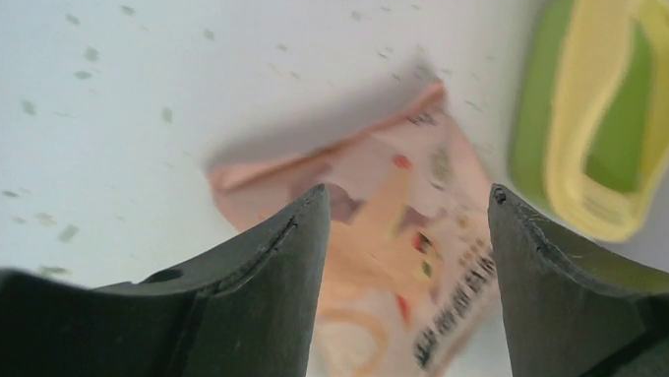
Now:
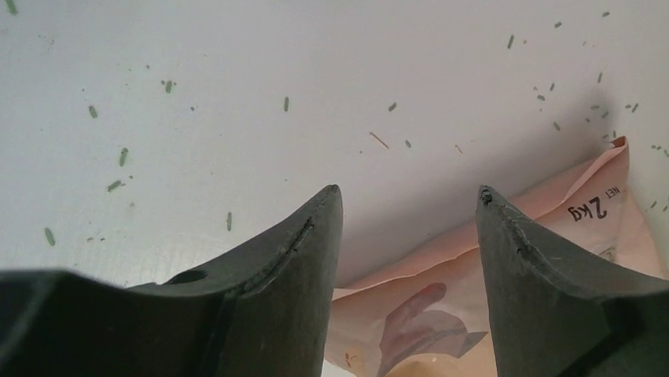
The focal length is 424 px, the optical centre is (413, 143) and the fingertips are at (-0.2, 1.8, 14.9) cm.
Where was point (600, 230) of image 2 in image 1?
[434, 135]
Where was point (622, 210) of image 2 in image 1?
[447, 124]
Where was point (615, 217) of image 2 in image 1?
[443, 127]
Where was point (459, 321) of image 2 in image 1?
[343, 190]
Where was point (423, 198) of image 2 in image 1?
[308, 116]
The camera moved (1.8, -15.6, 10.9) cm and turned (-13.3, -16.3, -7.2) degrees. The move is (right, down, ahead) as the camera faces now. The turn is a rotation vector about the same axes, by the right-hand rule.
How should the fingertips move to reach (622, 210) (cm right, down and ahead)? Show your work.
In image 1: (447, 124)
Lens distortion: small
Without the rotation = (447, 124) rotated by (13.3, 16.3, 7.2) degrees = (588, 30)
Shift in y = 30 - 210 = -180 px
Pixels from centre = 30 - 143 = -113 px
Depth = (focal length * move down - pixels from centre * move ahead) / shift = (424 * (-15.6) - (-113) * 10.9) / (-180) = (-6614.4 - (-1231.7)) / (-180) = -5382.7 / (-180) = 29.9 cm
Right of the camera = (x - centre x) * depth / focal length = (622 - 413) * 29.9 / 424 = 14.7 cm
Down from the camera = (y - centre y) * depth / focal length = (210 - 143) * 29.9 / 424 = 4.7 cm
From the fingertips = (right, down, depth) - fingertips = (14.7, 4.7, 29.9) - (-0.2, 1.8, 14.9) = (14.9, 2.9, 15.0) cm
Between the fingers? no
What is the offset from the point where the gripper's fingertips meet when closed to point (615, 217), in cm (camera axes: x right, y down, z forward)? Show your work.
In image 1: (443, 127)
Lens distortion: small
Without the rotation = (443, 127) rotated by (13.3, 16.3, 7.2) degrees = (583, 33)
Shift in y = 33 - 217 = -184 px
Pixels from centre = 33 - 143 = -110 px
Depth = (focal length * move down - pixels from centre * move ahead) / shift = (424 * (-15.6) - (-110) * 10.9) / (-184) = (-6614.4 - (-1199)) / (-184) = -5415.4 / (-184) = 29.4 cm
Right of the camera = (x - centre x) * depth / focal length = (615 - 413) * 29.4 / 424 = 14.0 cm
Down from the camera = (y - centre y) * depth / focal length = (217 - 143) * 29.4 / 424 = 5.1 cm
From the fingertips = (right, down, depth) - fingertips = (14.0, 5.1, 29.4) - (-0.2, 1.8, 14.9) = (14.2, 3.3, 14.5) cm
Between the fingers? no
